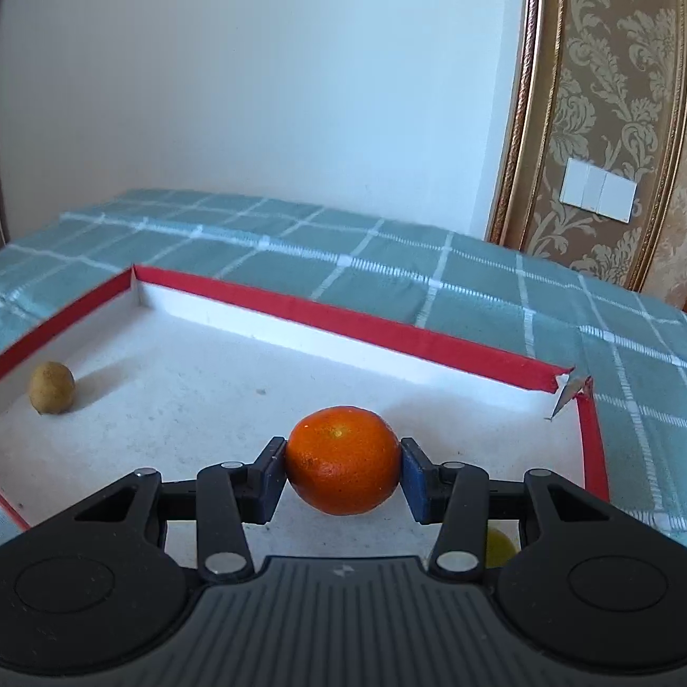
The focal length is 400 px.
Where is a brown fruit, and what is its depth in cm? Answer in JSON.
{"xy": [50, 382], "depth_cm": 17.4}
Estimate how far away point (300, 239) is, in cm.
42.4
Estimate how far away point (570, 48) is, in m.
0.454
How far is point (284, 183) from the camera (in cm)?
73.8
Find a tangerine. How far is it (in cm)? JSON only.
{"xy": [341, 456], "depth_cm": 11.9}
